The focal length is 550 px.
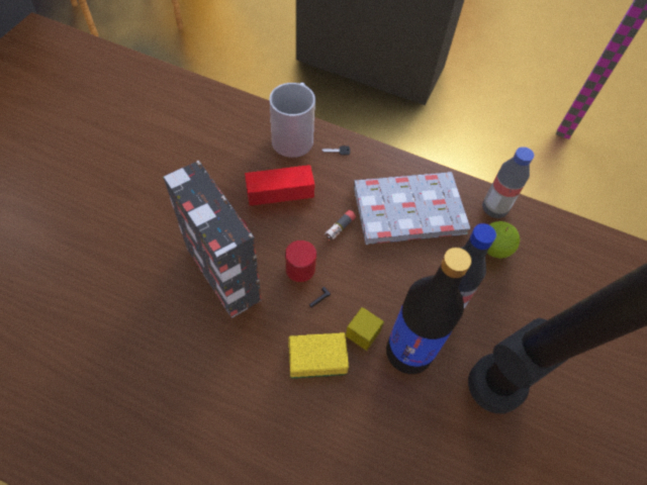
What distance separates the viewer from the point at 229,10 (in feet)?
8.738

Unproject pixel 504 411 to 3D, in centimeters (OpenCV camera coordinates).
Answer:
(27.1, 25.3, 81.7)

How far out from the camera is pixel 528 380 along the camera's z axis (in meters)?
0.691

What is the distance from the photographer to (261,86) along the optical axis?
240.7cm

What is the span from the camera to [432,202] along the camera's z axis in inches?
39.62

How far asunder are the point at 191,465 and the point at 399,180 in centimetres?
60.0

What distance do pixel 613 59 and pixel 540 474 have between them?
170.8 centimetres

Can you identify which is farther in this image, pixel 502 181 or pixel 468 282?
pixel 502 181

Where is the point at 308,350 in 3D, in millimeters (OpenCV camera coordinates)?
(-22, 164, 834)

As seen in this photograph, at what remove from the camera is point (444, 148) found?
2.272 m

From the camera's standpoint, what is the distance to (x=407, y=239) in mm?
984

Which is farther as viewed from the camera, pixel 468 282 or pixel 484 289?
pixel 484 289

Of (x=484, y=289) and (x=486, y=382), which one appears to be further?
(x=484, y=289)

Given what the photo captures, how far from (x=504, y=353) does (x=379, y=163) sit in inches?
19.17

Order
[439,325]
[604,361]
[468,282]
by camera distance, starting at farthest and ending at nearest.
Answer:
[604,361]
[468,282]
[439,325]

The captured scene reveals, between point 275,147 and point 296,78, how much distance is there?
1479mm

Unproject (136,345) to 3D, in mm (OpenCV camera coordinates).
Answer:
(-293, 161, 861)

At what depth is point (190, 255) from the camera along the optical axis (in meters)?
0.948

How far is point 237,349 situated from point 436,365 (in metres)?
0.316

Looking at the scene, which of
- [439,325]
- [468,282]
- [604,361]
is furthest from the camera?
[604,361]

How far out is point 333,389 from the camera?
83.9 cm

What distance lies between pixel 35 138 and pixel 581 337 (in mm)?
1010

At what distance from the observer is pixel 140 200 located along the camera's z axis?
1.002 meters
